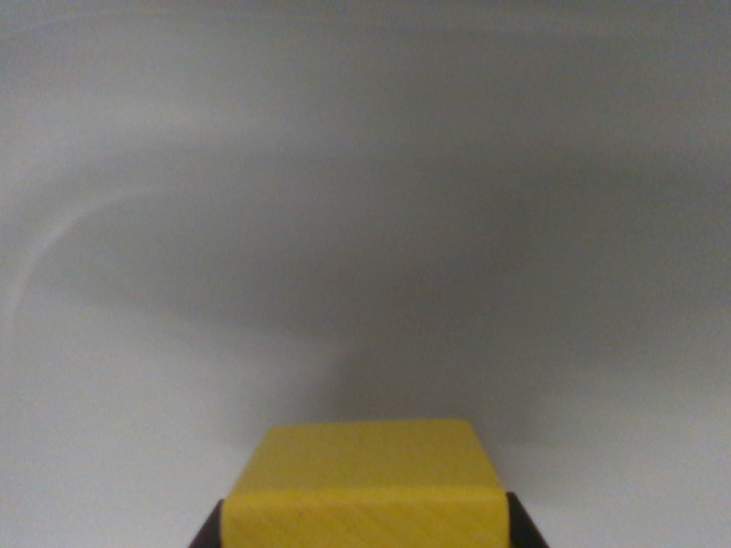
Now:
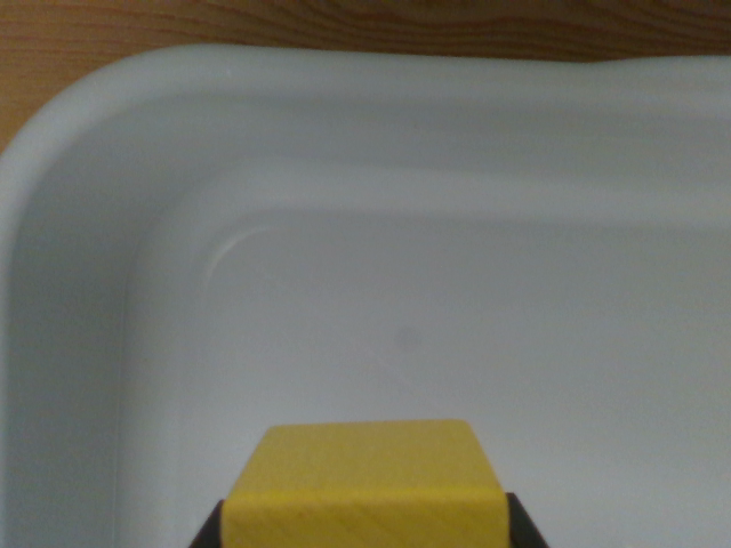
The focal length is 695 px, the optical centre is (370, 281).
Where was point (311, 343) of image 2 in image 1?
[245, 436]
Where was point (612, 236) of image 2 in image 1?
out of view
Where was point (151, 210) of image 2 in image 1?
out of view
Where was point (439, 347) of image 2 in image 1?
[533, 448]
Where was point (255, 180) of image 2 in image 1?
[114, 67]
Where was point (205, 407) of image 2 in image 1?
out of view
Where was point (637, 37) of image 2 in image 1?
out of view
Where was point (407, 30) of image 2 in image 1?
out of view
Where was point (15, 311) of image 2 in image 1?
out of view
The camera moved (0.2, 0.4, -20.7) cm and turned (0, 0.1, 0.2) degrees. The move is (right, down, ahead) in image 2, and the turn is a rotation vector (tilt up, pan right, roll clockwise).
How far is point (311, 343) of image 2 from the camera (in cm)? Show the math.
Same point in image 1: (245, 436)
Lens distortion: small
With the camera's turn undone = (245, 436) rotated by (0, -0.1, -0.2) degrees = (244, 436)
Disparity in y = 436 - 343 = 93 px
Pixels from centre = 436 - 281 = 155 px
Depth = (focal length * move down - pixels from centre * move ahead) / disparity = (695 * 0.4 - 155 * (-20.7)) / 93 = (278 - (-3208.5)) / 93 = 3486.5 / 93 = 37.5 cm
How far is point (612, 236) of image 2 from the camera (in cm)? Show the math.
Same point in image 1: out of view, so can't triangulate
Estimated depth ≈ 36.8 cm
